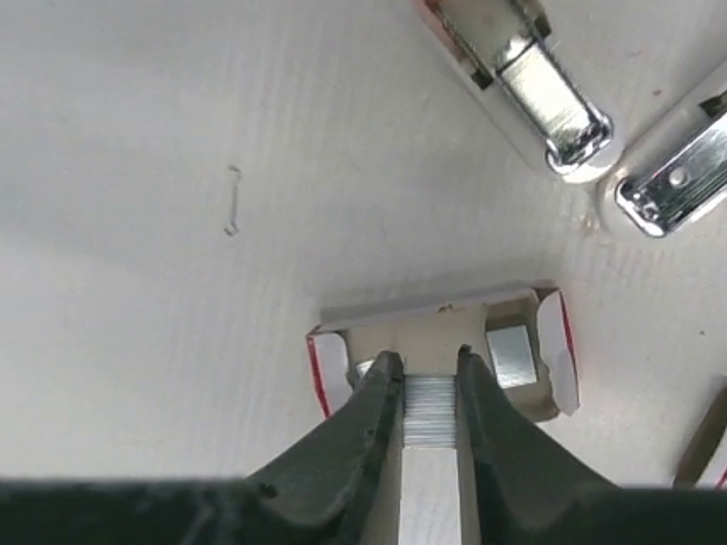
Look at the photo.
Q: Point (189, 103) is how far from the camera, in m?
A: 0.199
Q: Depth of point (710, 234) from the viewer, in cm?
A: 17.7
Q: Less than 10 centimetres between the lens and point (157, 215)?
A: No
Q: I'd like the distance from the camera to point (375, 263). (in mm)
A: 199
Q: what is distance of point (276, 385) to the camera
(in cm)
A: 21.5
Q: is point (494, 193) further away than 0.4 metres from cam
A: No
